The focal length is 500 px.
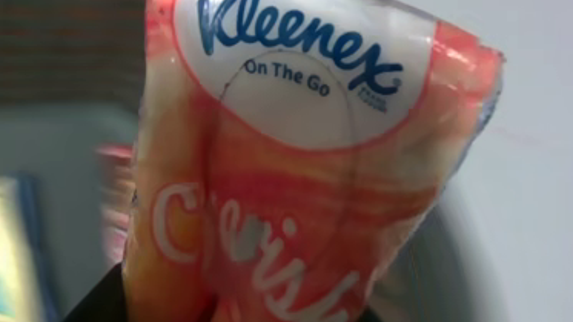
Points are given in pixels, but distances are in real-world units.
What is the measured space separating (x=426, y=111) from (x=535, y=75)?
48.8 cm

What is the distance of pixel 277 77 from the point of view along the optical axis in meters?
0.067

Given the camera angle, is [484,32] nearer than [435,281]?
No

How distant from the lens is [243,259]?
0.072 m

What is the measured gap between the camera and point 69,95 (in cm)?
39.7

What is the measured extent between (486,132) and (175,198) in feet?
1.703

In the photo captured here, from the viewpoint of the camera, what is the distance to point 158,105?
2.77 inches

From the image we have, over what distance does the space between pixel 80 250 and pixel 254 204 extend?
14.29 inches

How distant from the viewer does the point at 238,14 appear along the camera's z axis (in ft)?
0.217

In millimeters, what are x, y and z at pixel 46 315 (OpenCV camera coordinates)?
(-177, 114, 356)

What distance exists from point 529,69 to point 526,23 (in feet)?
0.143

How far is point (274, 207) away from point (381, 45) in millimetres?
26

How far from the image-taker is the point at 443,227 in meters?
0.273

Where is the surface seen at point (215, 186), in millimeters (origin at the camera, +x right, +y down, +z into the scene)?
(-10, 4, 71)

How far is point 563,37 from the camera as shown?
1.563 ft

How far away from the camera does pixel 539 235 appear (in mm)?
534

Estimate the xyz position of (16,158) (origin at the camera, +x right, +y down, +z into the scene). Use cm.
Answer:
(-21.8, -0.1, 37.7)

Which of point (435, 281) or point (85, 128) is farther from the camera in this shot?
point (85, 128)

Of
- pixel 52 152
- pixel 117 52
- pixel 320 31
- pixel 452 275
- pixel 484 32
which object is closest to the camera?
pixel 320 31

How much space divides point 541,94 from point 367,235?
1.613ft

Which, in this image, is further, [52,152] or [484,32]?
[484,32]

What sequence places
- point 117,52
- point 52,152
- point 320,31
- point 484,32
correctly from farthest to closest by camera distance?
1. point 484,32
2. point 52,152
3. point 117,52
4. point 320,31

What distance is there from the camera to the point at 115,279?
84 millimetres
